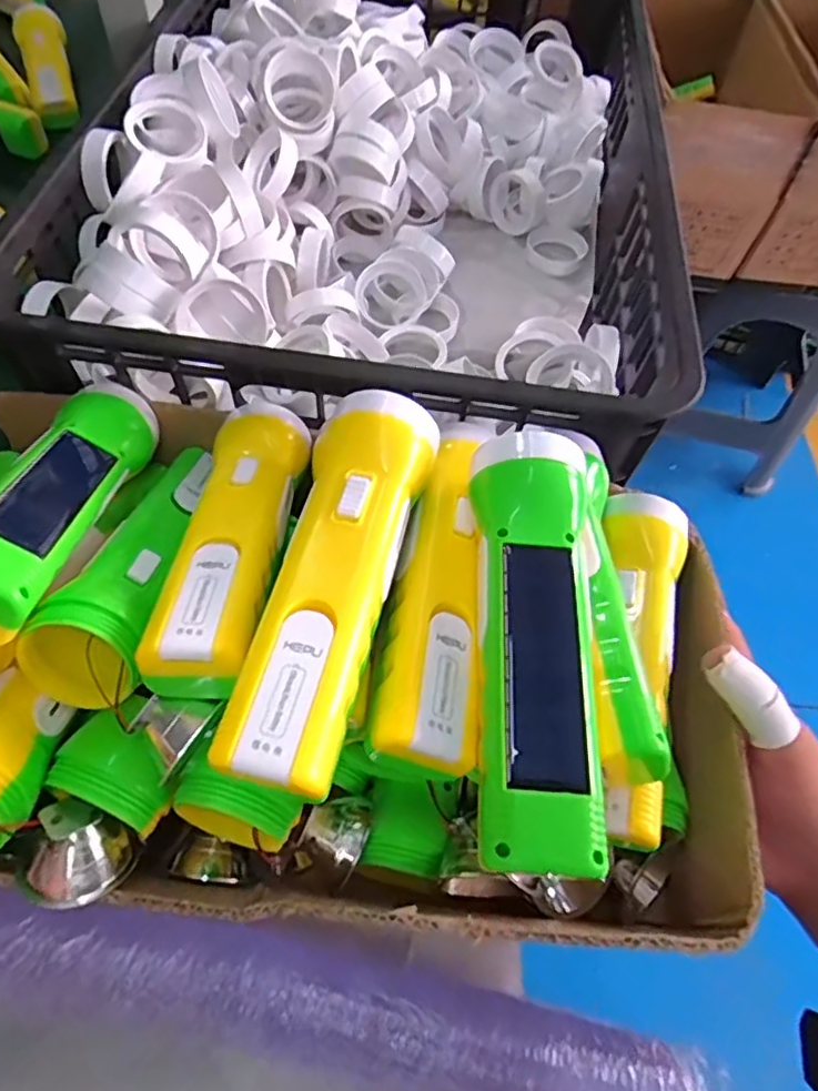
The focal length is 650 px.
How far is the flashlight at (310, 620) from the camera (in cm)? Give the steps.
Edge pixels: (394, 393), (263, 783)
Real size ≈ 16.7 cm
Apparent size = √((394 - 263)² + (783 - 393)²) = 411 px
Distance = focal length · real size / apparent size = 650 · 16.7 / 411 = 26.4 cm
